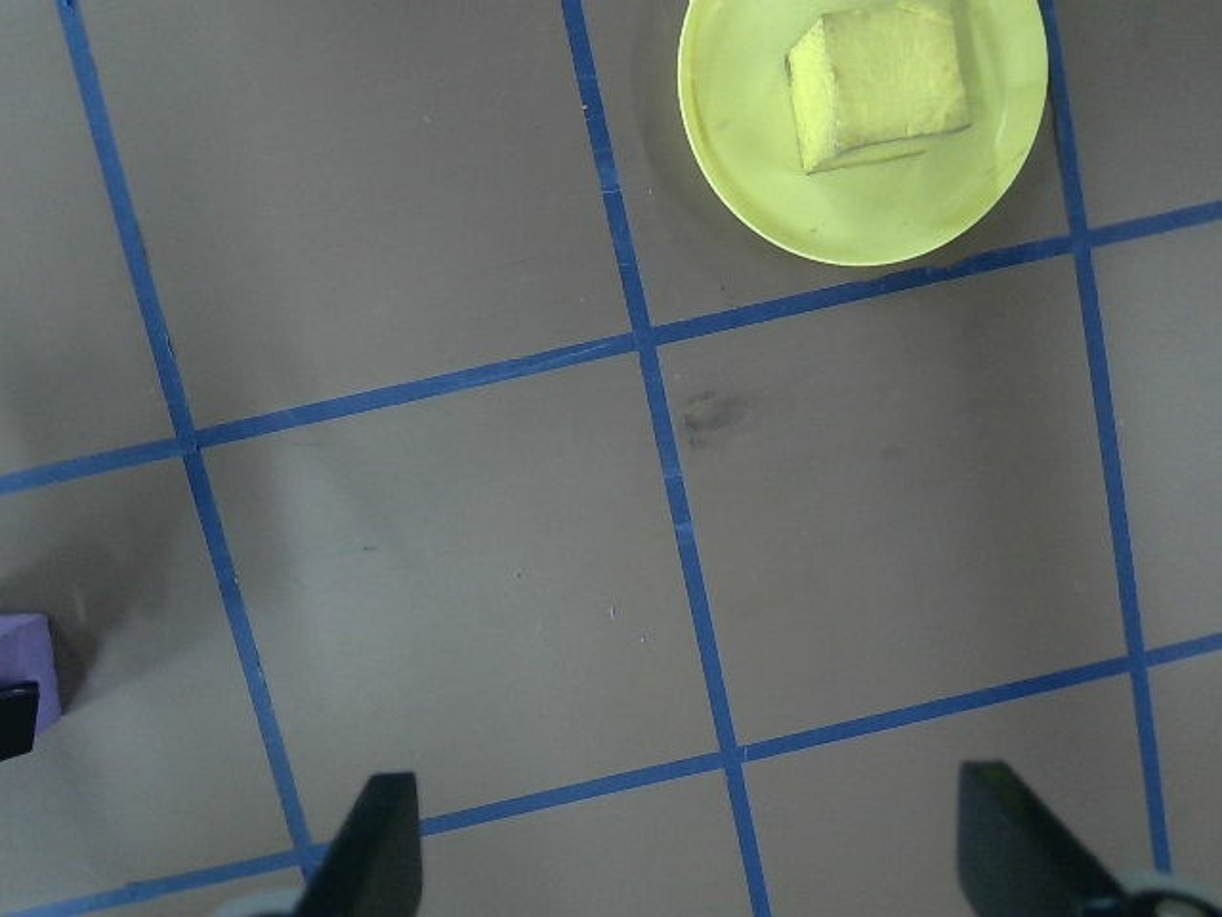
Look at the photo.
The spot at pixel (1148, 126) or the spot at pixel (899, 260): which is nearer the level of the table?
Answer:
The spot at pixel (1148, 126)
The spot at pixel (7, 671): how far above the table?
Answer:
~3.6 centimetres
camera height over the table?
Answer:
~46.5 centimetres
